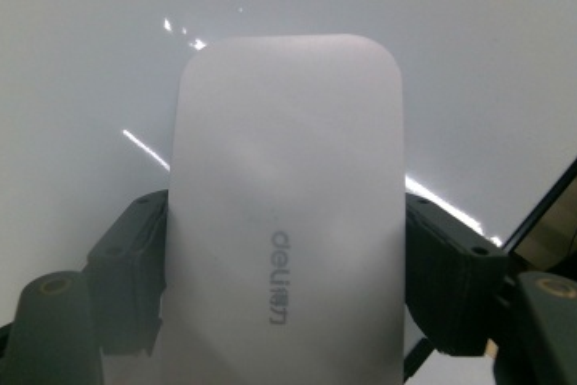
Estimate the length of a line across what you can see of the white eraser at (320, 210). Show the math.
Real size ≈ 5.8 cm
Edges: (170, 210), (404, 210)
Size in the image = 404 − 170 = 234 px
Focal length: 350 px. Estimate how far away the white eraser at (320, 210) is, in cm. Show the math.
Distance = focal length × real size ÷ size in the image = 350 × 5.8 ÷ 234 = 8.7 cm
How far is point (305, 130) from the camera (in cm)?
8.8
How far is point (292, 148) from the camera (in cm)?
8.7
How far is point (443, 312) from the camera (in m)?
0.074
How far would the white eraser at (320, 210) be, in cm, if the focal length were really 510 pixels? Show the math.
Distance = focal length × real size ÷ size in the image = 510 × 5.8 ÷ 234 = 12.6 cm
